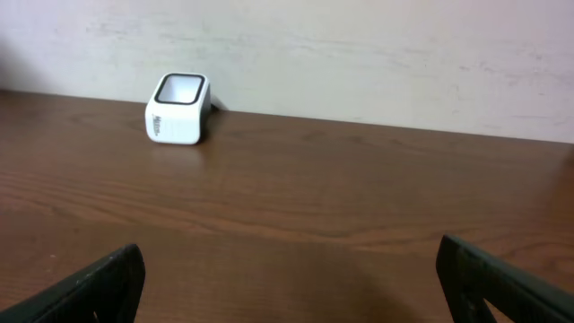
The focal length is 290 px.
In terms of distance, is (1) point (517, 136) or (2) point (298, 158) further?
(1) point (517, 136)

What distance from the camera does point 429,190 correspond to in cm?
42.1

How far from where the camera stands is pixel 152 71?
0.60 metres

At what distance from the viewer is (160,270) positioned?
0.914ft

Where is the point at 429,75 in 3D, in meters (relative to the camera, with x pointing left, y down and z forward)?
(-0.277, -0.162, 0.554)

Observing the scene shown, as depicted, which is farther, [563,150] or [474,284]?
[563,150]

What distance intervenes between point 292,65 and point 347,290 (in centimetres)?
42.7

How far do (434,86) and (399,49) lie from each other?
10.4 centimetres

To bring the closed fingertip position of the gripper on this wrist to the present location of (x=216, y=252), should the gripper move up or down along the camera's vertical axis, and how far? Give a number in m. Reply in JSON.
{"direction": "down", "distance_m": 0.061}

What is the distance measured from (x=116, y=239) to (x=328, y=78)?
449mm

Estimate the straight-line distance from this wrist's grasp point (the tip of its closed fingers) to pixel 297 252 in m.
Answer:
0.22

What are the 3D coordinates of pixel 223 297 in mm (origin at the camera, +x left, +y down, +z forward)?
(54, 123, 259)

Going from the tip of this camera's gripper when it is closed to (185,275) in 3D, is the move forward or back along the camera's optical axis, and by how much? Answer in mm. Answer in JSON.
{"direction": "forward", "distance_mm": 181}

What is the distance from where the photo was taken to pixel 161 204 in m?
0.36

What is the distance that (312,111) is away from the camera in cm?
61.2

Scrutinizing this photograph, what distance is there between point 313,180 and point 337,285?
0.565 feet

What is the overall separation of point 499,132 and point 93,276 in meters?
0.73

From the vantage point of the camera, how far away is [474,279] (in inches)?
3.05

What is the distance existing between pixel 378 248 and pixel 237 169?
0.23 meters

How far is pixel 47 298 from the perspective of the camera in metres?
0.06

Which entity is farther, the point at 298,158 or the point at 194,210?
the point at 298,158

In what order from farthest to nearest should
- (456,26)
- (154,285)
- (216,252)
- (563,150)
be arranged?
(563,150) → (456,26) → (216,252) → (154,285)

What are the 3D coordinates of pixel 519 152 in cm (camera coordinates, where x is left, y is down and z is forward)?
(-44.7, -1.4, 54.7)

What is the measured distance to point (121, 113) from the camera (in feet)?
1.90

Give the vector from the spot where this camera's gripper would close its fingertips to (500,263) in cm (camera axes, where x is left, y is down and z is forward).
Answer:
(-5.5, -0.9, -2.2)

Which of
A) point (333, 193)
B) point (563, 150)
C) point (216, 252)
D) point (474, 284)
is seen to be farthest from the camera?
point (563, 150)

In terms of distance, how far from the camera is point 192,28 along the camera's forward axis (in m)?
0.55
